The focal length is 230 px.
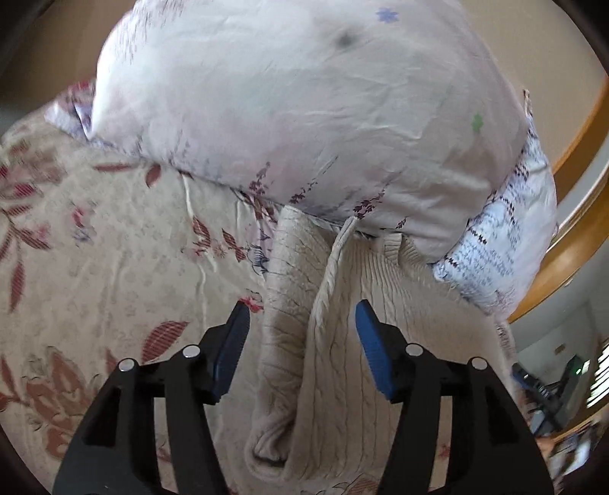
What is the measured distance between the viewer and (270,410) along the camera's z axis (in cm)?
10.1

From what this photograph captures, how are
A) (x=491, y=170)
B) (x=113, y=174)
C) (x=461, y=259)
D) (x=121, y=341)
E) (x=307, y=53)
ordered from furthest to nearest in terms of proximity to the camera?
(x=461, y=259), (x=491, y=170), (x=113, y=174), (x=307, y=53), (x=121, y=341)

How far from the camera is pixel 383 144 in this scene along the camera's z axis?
16.3 centimetres

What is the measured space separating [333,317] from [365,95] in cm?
16.4

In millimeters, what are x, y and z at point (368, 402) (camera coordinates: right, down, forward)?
(49, 115, 145)

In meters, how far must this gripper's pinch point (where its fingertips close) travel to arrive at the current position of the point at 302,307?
0.025

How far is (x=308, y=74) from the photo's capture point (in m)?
0.125

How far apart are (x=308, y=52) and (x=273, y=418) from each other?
8.69 inches

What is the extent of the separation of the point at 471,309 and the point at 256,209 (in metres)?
0.428

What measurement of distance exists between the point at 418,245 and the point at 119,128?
359mm

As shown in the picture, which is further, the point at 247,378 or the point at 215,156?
the point at 215,156

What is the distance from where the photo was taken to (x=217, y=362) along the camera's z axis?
2.79 inches

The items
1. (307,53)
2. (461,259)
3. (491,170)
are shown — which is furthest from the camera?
(461,259)

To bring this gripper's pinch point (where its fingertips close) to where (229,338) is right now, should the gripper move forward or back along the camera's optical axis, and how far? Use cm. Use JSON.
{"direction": "back", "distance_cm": 4.6}

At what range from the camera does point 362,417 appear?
0.441 feet

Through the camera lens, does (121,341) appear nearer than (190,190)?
Yes

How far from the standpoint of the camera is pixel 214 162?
0.558 feet

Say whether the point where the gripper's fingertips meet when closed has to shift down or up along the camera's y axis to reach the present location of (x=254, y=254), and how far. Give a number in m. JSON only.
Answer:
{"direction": "up", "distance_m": 0.031}

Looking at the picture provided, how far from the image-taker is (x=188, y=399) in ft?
0.171

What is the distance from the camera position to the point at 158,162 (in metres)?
0.172

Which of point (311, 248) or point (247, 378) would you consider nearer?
point (247, 378)

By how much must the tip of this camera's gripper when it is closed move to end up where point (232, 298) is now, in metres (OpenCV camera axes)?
(-0.048, -0.002, 0.020)

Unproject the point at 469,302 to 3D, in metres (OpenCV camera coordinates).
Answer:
(0.328, 0.105, 0.370)

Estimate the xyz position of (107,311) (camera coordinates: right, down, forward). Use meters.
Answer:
(-0.115, 0.036, 0.099)

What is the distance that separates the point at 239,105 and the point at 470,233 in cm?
38.1

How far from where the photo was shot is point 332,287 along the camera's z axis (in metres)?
0.179

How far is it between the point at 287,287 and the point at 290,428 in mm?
92
